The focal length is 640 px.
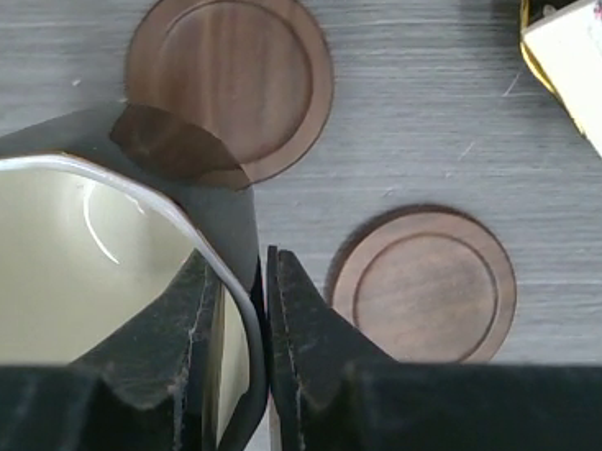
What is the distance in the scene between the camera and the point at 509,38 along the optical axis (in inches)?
11.39

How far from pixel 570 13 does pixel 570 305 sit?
151mm

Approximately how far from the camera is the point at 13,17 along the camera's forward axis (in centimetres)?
25.6

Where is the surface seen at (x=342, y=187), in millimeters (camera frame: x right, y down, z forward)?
(18, -17, 294)

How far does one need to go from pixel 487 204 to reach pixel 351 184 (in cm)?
6.6

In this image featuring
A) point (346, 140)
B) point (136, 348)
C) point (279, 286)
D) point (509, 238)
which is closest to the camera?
point (136, 348)

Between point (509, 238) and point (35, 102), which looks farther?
point (509, 238)

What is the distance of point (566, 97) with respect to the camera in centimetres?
25.1

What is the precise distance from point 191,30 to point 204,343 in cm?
20.1

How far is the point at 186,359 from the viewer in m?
0.082

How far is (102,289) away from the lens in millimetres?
192

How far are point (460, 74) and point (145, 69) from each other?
0.139m

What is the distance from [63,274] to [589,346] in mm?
263

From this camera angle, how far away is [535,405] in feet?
0.115

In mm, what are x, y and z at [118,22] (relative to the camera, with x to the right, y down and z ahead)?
(-77, -86, 263)

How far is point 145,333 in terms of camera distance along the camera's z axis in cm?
9.1

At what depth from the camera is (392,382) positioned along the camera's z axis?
0.116 feet

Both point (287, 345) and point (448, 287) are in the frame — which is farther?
point (448, 287)

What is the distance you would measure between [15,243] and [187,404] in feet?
0.354

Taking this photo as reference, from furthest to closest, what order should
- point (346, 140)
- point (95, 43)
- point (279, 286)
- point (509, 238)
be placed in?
point (509, 238), point (346, 140), point (95, 43), point (279, 286)

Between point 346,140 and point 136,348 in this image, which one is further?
point 346,140

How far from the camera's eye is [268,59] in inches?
10.63

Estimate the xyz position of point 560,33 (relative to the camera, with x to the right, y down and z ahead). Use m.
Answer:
(0.095, -0.071, 0.237)
